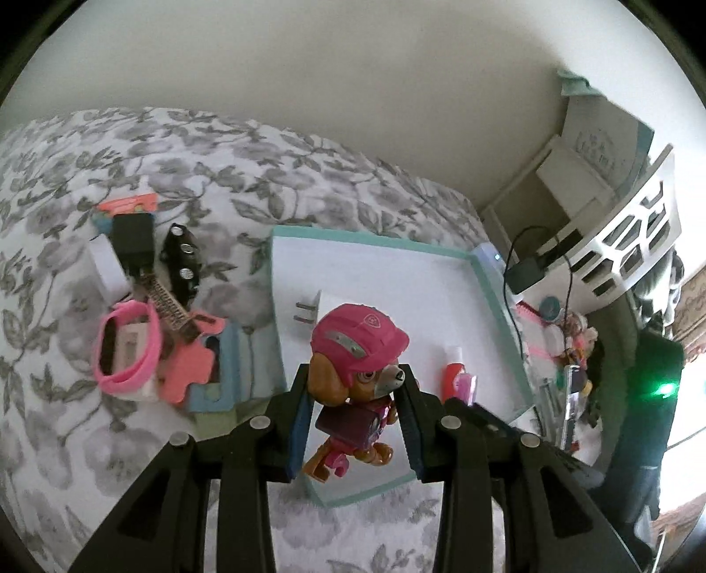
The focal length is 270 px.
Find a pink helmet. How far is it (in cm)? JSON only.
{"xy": [356, 337], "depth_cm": 9.9}
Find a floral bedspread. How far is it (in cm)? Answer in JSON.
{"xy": [238, 191], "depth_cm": 27.0}
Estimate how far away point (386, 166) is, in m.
0.452
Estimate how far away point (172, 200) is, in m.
0.229
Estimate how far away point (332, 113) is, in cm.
41.2
